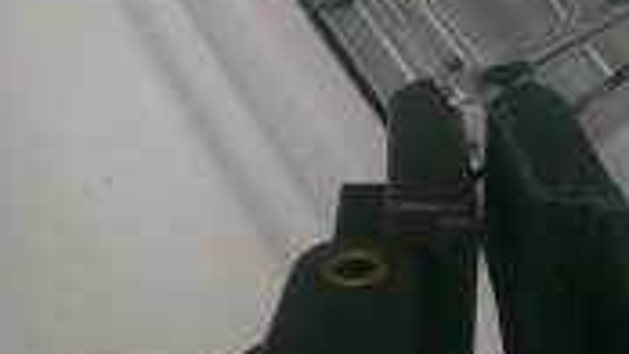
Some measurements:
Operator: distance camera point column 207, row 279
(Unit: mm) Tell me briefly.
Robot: 179 mm, roughly.
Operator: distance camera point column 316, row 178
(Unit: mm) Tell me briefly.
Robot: 179 mm, roughly.
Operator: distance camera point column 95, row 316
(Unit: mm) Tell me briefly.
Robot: 182 mm, roughly.
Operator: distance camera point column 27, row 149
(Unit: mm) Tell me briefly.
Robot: 195 mm, roughly.
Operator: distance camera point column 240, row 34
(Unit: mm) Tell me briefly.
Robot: 191 mm, roughly.
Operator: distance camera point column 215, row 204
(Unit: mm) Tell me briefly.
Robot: 183 mm, roughly.
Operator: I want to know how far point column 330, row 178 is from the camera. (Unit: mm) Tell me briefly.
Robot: I'd say 179 mm.
